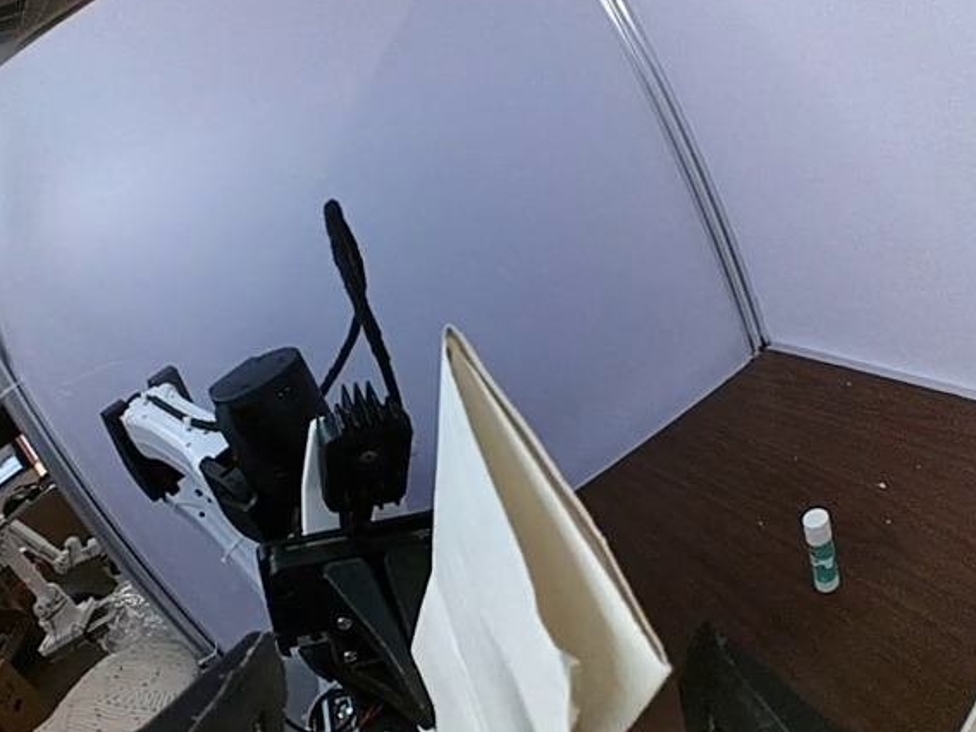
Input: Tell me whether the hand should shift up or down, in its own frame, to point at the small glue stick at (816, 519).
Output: Down
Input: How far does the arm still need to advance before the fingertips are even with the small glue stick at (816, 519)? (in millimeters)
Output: 270 mm
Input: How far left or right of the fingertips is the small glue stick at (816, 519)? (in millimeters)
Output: Right by 285 mm
